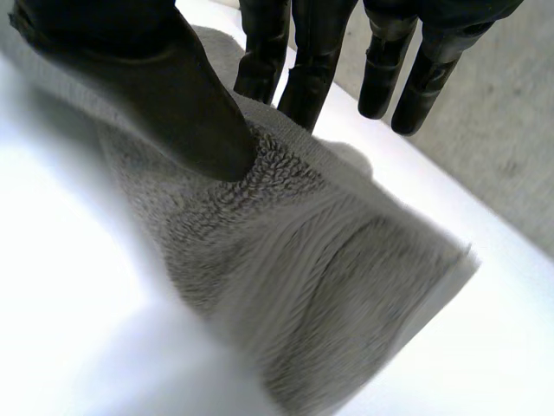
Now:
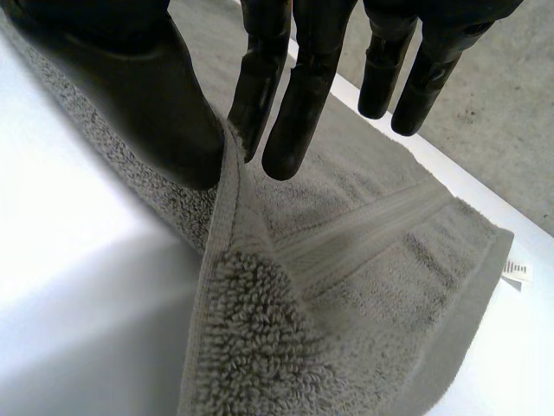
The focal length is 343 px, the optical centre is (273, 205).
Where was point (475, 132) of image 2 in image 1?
[517, 185]
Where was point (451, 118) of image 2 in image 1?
[492, 169]
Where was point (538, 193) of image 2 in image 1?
out of view
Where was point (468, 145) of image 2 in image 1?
[509, 197]
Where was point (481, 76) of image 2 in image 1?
[524, 131]
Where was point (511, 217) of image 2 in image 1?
[553, 277]
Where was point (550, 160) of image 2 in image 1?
out of view
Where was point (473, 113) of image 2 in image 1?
[514, 166]
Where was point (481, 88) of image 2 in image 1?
[524, 143]
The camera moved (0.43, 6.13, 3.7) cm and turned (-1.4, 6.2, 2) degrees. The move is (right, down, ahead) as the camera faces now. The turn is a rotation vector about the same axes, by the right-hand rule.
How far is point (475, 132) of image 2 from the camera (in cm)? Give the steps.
In image 1: (517, 185)
Lens distortion: small
Corrected for the turn = (517, 185) rotated by (1.4, -6.2, -2) degrees = (464, 171)
Parallax in y = 171 − 132 = 39 px
Pixels from centre = 171 − 205 = -34 px
Depth = (focal length × move down − pixels from centre × move ahead) / parallax = (343 × 6.13 − (-34) × 3.7) / 39 = (2102.59 − (-125.8)) / 39 = 2228.39 / 39 = 57.1 cm
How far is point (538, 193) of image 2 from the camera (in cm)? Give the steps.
In image 1: out of view, so can't triangulate
Depth ≈ 52.4 cm
